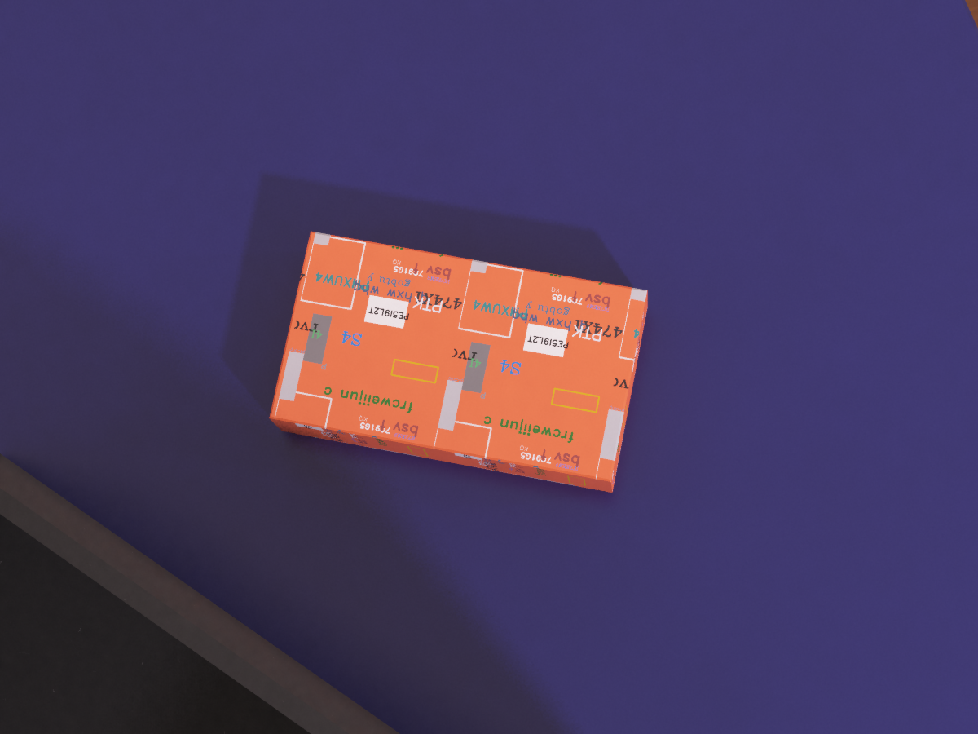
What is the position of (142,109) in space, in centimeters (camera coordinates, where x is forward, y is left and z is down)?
(92.2, 15.1, -11.2)

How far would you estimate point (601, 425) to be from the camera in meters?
0.846

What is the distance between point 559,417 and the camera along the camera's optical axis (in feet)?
2.783

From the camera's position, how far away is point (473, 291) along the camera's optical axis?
861 millimetres

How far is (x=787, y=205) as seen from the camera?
89.1cm

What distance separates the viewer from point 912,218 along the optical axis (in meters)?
0.886

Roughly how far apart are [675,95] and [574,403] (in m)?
0.149

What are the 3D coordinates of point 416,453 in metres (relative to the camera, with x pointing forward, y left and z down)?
(0.874, 0.030, 0.036)

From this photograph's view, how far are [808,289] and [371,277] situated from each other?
18.3 cm

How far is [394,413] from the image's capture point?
854mm

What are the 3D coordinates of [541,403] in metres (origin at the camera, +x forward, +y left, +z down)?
(0.850, -0.021, 0.015)

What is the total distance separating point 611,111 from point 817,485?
183mm

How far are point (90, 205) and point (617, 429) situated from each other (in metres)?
0.253

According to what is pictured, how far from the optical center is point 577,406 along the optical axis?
0.849m

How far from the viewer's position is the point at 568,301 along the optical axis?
2.814ft

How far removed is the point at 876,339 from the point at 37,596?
364 mm

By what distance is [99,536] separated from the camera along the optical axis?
2.561ft

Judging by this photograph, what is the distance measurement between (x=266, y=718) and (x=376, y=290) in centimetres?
18.0
